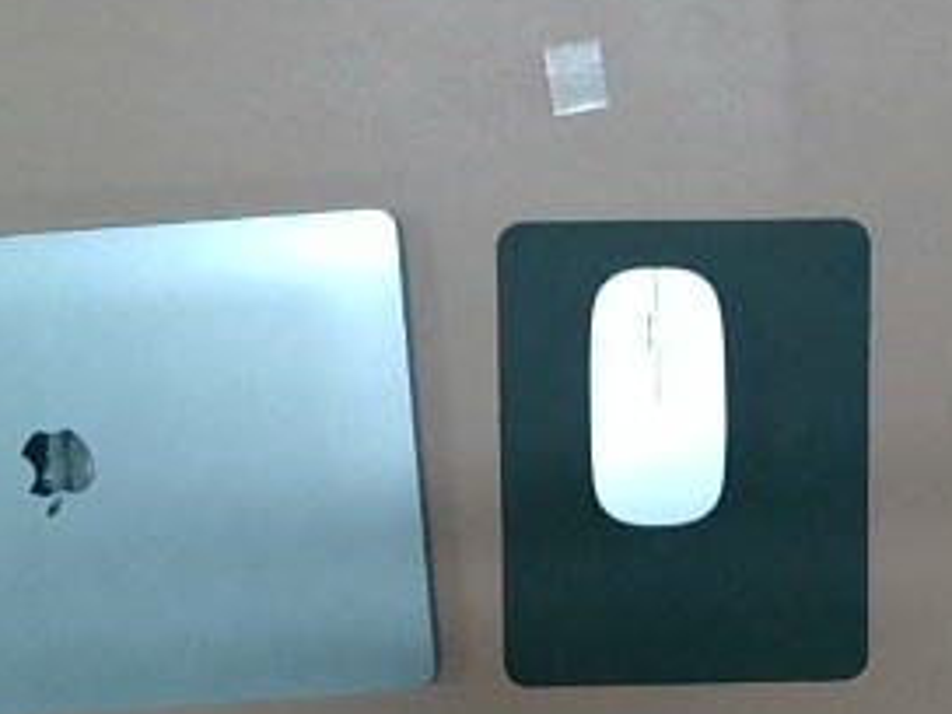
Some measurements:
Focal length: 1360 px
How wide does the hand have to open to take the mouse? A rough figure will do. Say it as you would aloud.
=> six centimetres
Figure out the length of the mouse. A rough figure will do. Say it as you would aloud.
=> twelve centimetres
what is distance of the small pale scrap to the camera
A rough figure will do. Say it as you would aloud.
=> fifty-nine centimetres
